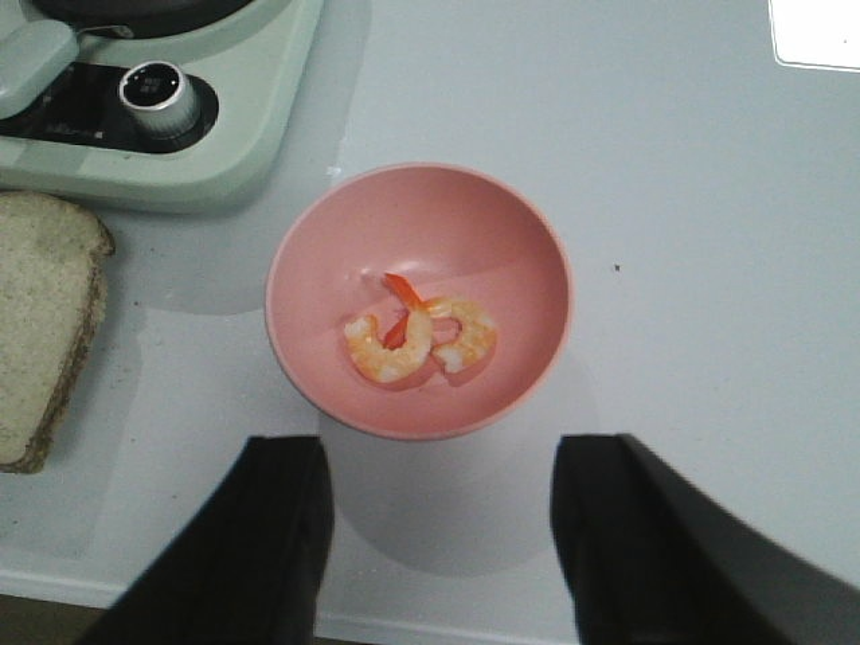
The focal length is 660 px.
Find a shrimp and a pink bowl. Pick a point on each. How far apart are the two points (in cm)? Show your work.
Shrimp: pixel (473, 343), depth ≈ 32.2 cm
Pink bowl: pixel (446, 227), depth ≈ 33.4 cm
Offset in the image plane ≈ 6.0 cm
Depth offset = 33.4 - 32.2 = 1.2 cm
Total distance = sqrt(offset in the image plane^2 + depth offset^2) = sqrt(6.0^2 + 1.2^2) = 6.1 cm
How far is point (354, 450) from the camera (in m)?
0.317
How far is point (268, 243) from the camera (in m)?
0.367
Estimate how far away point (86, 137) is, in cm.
32.5
